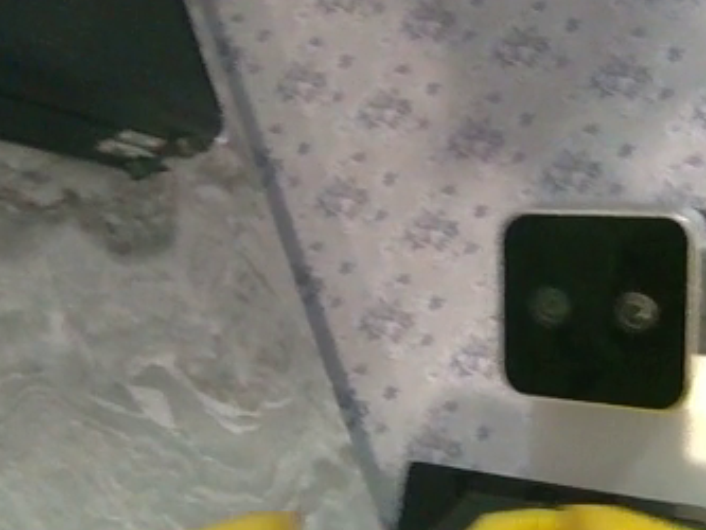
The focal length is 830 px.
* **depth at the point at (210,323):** 52.1 centimetres
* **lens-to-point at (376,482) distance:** 69.2 centimetres
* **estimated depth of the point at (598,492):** 18.0 centimetres
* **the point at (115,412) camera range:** 40.9 centimetres
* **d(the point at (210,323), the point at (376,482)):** 24.7 centimetres
